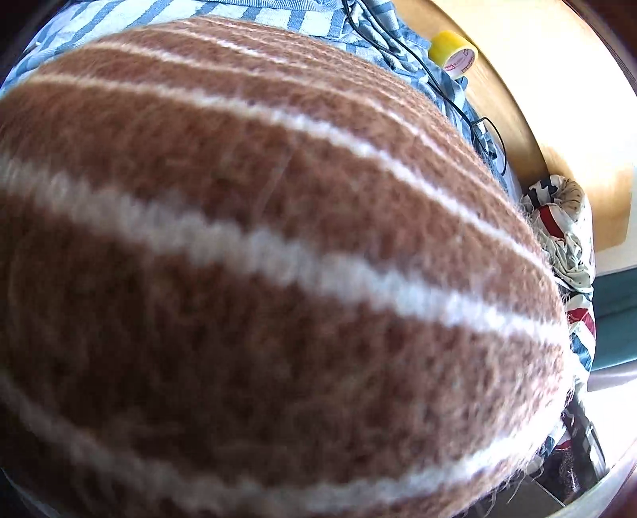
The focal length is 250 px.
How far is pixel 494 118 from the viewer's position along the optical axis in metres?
0.333

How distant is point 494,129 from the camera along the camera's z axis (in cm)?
35.5

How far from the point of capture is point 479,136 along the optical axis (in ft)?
0.936

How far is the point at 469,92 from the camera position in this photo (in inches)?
12.16
